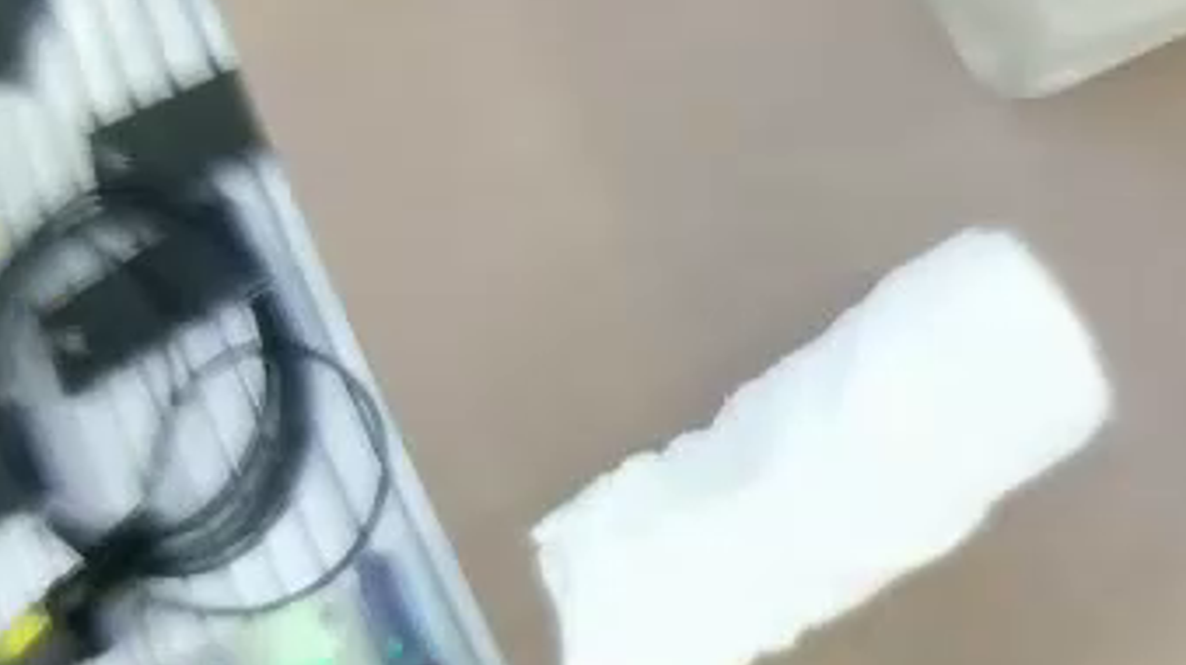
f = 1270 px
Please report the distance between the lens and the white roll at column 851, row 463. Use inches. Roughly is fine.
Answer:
16 inches
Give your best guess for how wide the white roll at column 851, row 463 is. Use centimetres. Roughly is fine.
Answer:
9 centimetres
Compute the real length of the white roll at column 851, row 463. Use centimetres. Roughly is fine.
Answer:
21 centimetres
